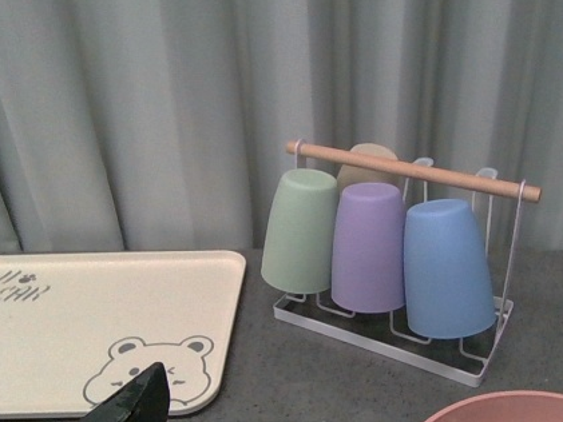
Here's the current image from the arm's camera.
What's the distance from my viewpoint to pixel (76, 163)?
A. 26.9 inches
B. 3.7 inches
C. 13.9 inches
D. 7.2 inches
A
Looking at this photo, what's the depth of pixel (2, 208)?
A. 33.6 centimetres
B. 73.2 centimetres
B
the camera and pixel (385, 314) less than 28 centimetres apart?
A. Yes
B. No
B
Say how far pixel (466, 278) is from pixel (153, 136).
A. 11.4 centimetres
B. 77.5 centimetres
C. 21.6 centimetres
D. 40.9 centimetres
D
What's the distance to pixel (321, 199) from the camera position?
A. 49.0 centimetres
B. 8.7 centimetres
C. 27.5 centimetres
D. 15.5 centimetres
A
